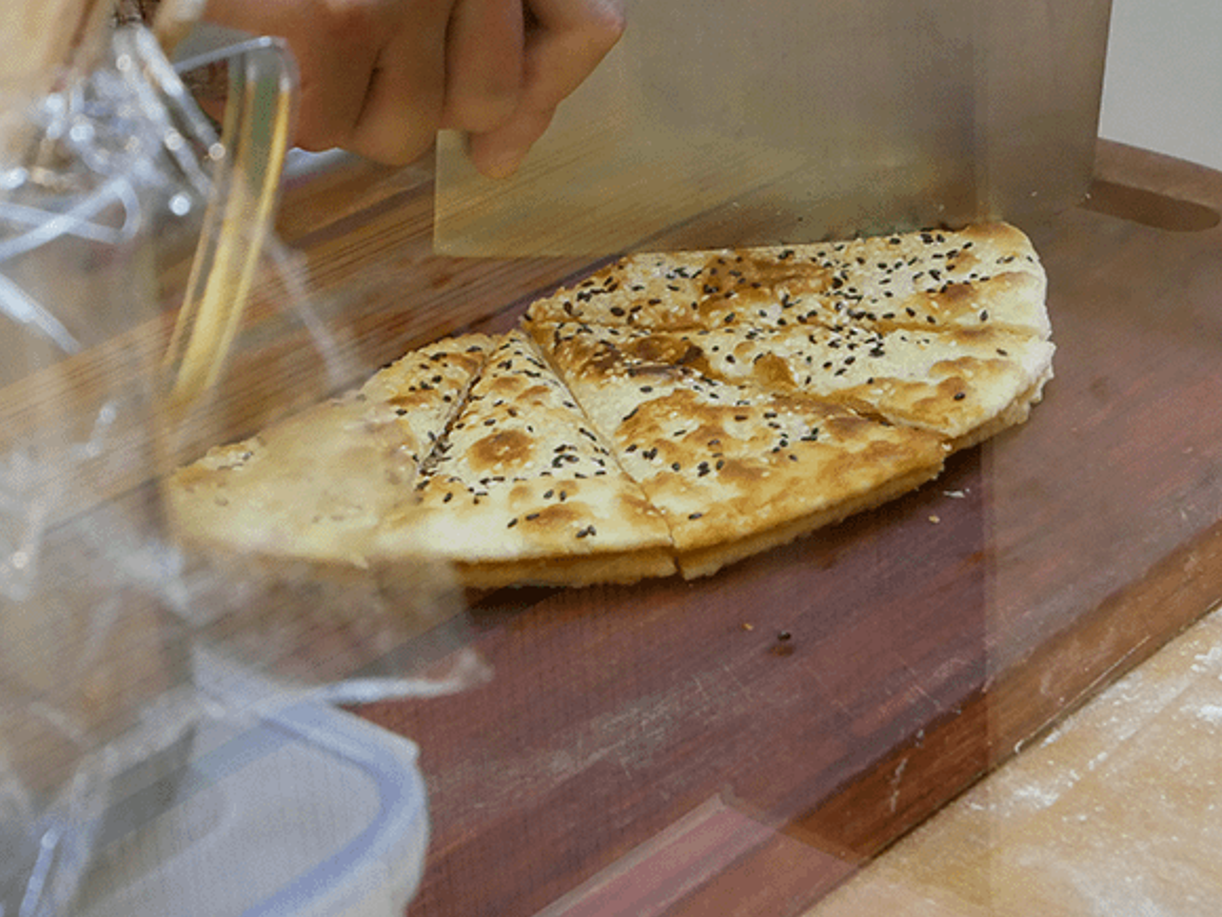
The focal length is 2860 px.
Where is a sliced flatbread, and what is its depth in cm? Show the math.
Location: (818, 285)
Endpoints: (531, 306), (1041, 277)
Span in pixels = sqrt((1041 - 531)**2 + (306 - 277)**2) = 511 px
True span ~ 14.5 cm
Distance = focal length * true span / span in pixels = 2860 * 14.5 / 511 = 81.2 cm
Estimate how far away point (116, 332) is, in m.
0.493
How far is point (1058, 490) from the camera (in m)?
0.798
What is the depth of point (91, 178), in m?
0.492
